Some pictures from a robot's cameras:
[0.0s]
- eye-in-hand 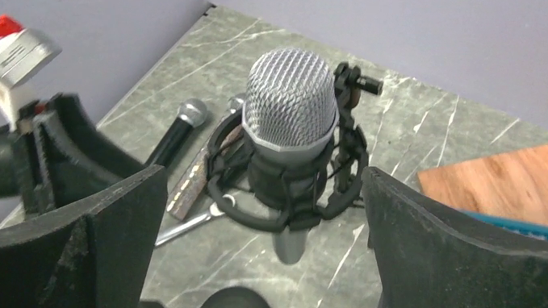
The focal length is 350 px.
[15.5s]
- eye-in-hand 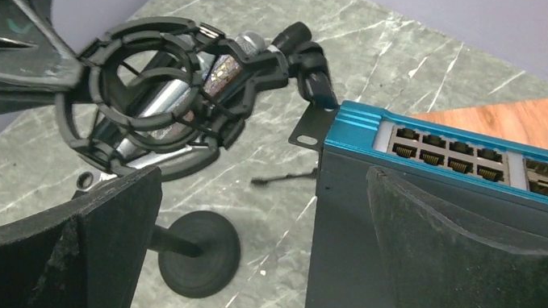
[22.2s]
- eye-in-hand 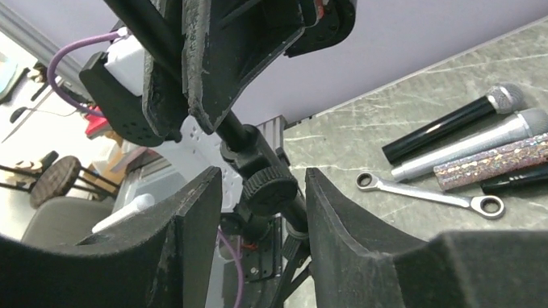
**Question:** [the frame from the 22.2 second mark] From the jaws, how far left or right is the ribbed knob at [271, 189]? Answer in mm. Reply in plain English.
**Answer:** That's 4 mm to the right.

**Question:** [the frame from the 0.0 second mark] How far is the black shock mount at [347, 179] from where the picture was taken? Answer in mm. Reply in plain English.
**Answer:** The depth is 202 mm.

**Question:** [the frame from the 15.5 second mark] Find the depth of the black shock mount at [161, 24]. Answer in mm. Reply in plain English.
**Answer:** The depth is 187 mm.

